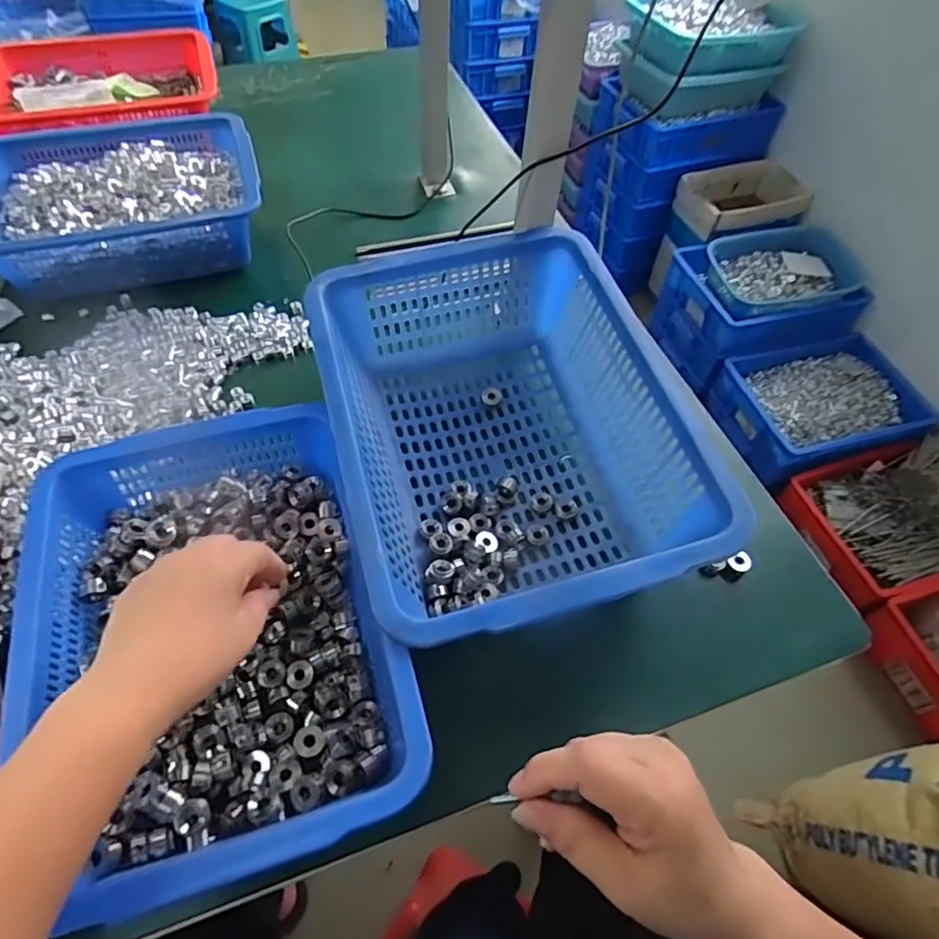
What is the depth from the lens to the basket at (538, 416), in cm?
50.7
